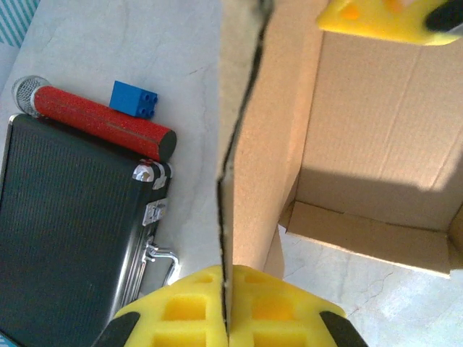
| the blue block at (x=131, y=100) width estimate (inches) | 1.2 |
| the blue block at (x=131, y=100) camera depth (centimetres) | 31.8 |
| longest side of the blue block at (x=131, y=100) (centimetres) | 4.9 |
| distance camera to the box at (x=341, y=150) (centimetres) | 26.4 |
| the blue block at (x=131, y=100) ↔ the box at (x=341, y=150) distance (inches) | 9.0 |
